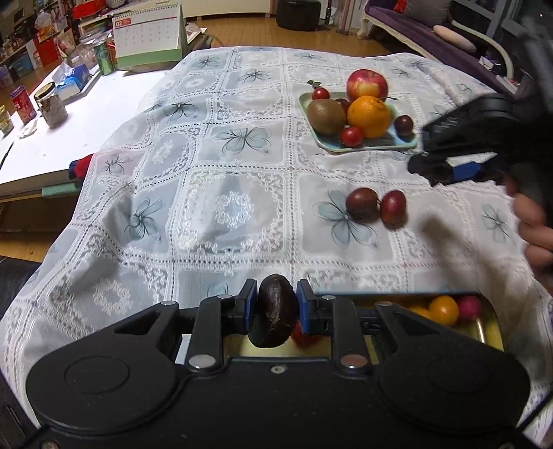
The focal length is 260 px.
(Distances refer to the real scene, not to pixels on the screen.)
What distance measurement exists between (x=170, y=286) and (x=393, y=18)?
2.184 meters

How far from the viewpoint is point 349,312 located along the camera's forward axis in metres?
0.090

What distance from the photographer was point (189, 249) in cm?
26.0

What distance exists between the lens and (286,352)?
21.8cm

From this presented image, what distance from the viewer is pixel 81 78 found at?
0.620 meters

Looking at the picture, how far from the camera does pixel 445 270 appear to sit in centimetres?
26.5

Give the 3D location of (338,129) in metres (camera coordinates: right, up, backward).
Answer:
(0.090, 0.143, -0.358)

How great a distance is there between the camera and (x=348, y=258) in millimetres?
274

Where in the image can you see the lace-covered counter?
[242,193]

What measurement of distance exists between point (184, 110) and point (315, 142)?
0.253 m

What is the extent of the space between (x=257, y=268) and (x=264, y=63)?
0.519 m

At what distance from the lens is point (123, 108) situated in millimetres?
576

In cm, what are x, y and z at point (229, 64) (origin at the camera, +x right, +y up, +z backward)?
(-12.2, 40.4, -54.4)

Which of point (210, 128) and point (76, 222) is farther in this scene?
point (210, 128)

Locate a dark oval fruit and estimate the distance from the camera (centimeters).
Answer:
(274,315), 12.3 centimeters

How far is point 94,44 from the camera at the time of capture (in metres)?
0.611

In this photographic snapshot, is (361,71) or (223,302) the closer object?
(223,302)

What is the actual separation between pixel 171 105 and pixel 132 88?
1.314ft

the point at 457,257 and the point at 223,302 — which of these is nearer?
the point at 223,302
